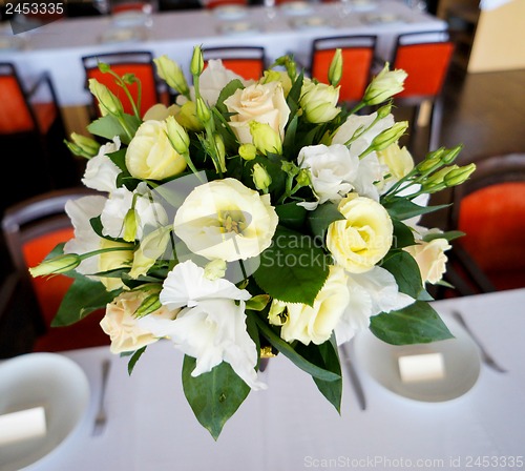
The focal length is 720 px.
Let me know whether the silver knife at <354, 377> exceeds 0.04m in width. (yes/no)
Answer: No.
Work out how long the white bowl at <422, 389> is.
Answer: 0.25m.
